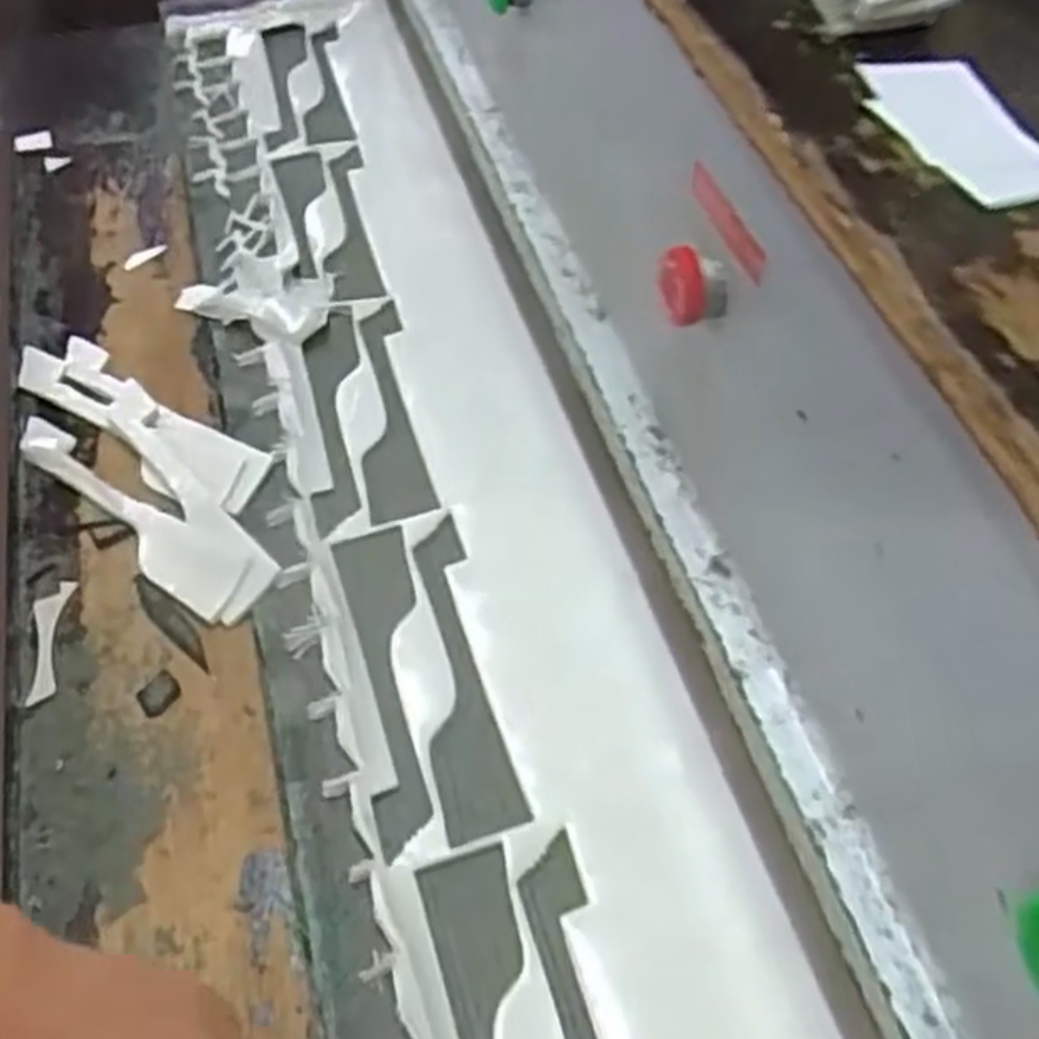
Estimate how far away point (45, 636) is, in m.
0.640
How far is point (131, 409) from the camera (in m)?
0.747
